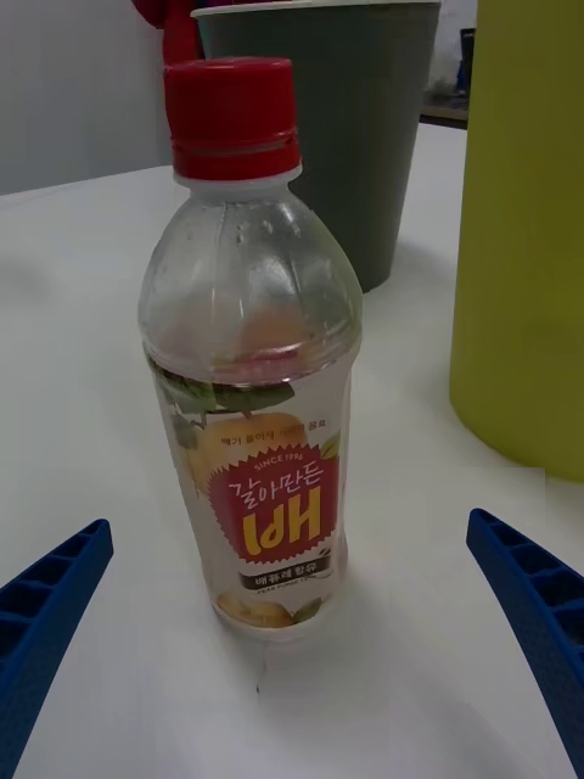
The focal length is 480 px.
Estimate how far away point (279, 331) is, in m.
0.119
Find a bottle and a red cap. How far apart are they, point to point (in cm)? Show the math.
Bottle: pixel (254, 352), depth ≈ 12.0 cm
Red cap: pixel (231, 118), depth ≈ 10.1 cm
Gap in the image plane ≈ 4.8 cm
Depth gap = 12.0 − 10.1 = 1.9 cm
Distance = √(gap in the image plane² + depth gap²) = √(4.8² + 1.9²) = 5.2 cm
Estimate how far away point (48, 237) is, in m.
0.630
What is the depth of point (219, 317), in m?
0.118
